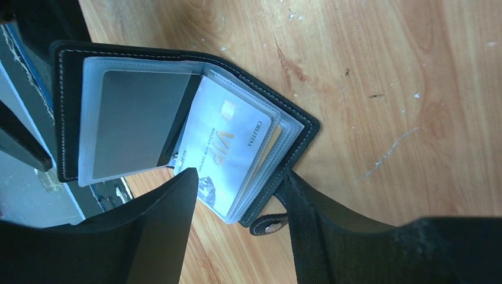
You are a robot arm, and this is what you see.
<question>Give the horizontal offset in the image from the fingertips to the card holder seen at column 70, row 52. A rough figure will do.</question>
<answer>7 centimeters to the left.</answer>
